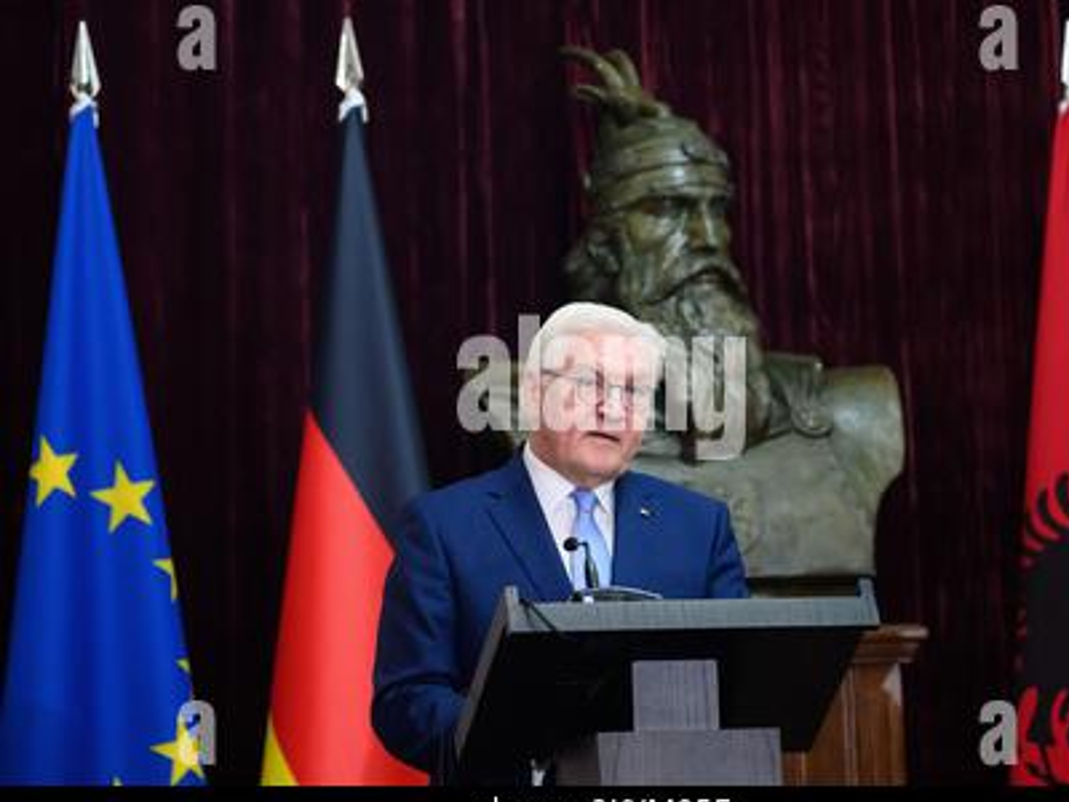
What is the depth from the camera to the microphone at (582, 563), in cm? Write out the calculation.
Edge pixels: (575, 535), (575, 590)
Real size across the view ≈ 7.0 cm
Size in pixels = 590 - 535 = 55 px
Focal length ≈ 4220 px
Distance = focal length · real size / size in pixels = 4220 · 7.0 / 55 = 537.1 cm
